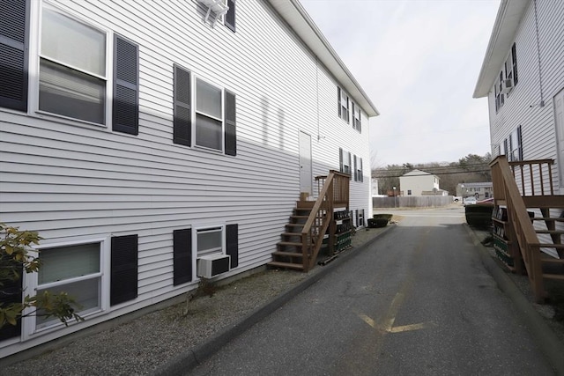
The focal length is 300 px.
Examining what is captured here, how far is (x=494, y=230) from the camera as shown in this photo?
7340mm

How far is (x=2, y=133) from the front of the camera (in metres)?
2.94

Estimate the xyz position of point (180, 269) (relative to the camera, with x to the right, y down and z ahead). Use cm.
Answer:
(-164, 130, 482)

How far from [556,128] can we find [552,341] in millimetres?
5612

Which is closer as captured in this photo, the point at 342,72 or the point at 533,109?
the point at 533,109

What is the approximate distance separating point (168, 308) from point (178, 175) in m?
2.05

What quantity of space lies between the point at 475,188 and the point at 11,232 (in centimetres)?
8162

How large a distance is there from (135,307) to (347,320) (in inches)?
116

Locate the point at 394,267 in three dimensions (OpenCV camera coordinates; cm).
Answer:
(272, 192, 725)

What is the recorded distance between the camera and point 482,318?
164 inches

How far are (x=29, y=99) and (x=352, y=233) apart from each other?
429 inches

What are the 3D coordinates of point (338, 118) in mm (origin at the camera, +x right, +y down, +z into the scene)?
(2369, -2902, 12508)

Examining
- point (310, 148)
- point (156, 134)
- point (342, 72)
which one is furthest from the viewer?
point (342, 72)

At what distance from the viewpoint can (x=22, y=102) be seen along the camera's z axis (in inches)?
121

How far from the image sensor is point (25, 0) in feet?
10.4

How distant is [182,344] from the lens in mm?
3305

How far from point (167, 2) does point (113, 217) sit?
3570mm

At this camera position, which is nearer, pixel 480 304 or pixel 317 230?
pixel 480 304

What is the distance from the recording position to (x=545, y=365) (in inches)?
117

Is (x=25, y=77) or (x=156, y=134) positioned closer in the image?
(x=25, y=77)

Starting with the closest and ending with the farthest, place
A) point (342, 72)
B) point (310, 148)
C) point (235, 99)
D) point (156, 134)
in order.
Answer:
point (156, 134)
point (235, 99)
point (310, 148)
point (342, 72)

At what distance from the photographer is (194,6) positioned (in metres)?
5.43

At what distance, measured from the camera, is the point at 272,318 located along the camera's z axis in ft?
14.4
